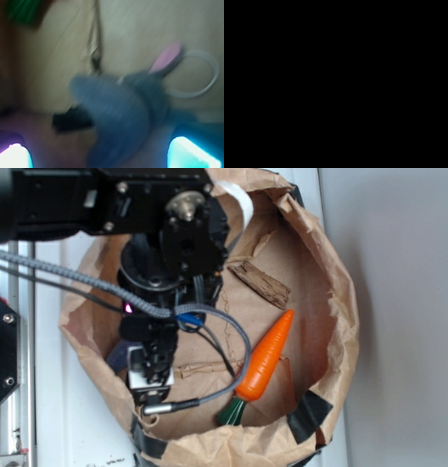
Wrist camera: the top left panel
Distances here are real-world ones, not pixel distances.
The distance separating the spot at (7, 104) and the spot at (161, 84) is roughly 0.143 meters.
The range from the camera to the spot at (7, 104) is 0.167 meters.
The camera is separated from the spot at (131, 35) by 0.142 meters.
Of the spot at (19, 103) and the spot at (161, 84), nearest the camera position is the spot at (161, 84).
